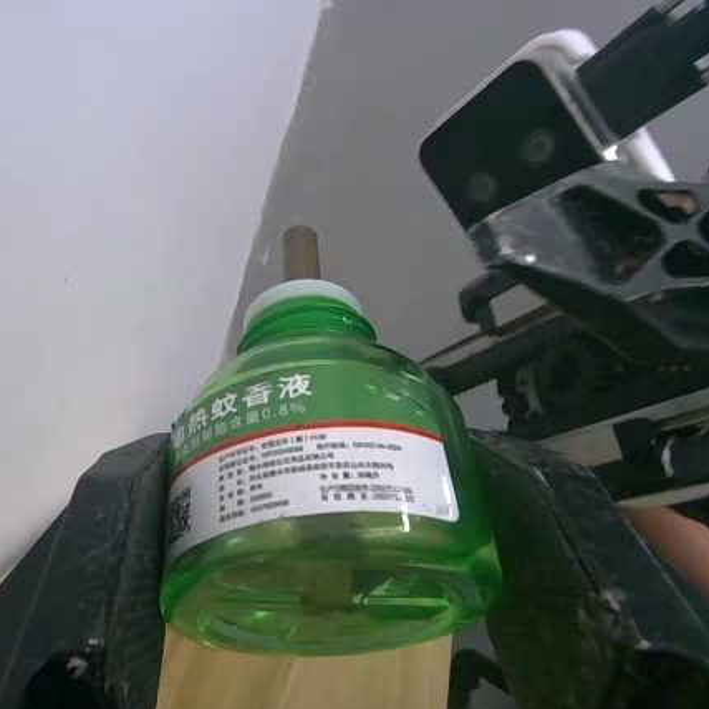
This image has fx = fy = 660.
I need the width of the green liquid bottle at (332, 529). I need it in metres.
Looks like 0.038 m.
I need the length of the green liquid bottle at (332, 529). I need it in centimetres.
About 5.4 cm.
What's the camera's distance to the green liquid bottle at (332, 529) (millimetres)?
Around 68 mm.
